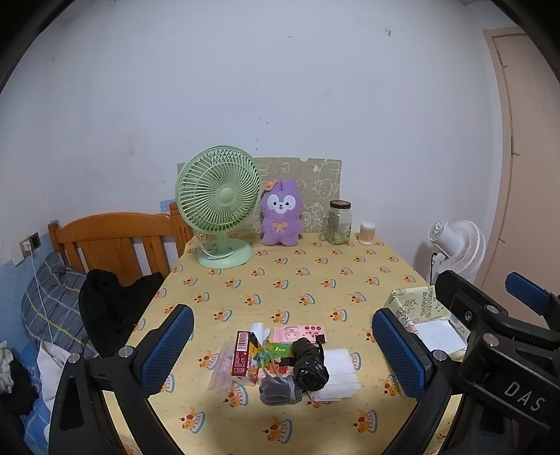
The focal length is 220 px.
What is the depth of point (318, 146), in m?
0.687
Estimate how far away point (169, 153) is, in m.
0.651
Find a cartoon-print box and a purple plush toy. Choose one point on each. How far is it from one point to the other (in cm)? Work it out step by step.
Cartoon-print box: pixel (413, 305), depth ≈ 32.1 cm
Purple plush toy: pixel (280, 203), depth ≈ 68.2 cm
Gap in the image plane ≈ 33.8 cm
Depth gap = 68.2 - 32.1 = 36.1 cm
Total distance = sqrt(gap in the image plane^2 + depth gap^2) = sqrt(33.8^2 + 36.1^2) = 49.5 cm
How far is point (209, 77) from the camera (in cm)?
55.0
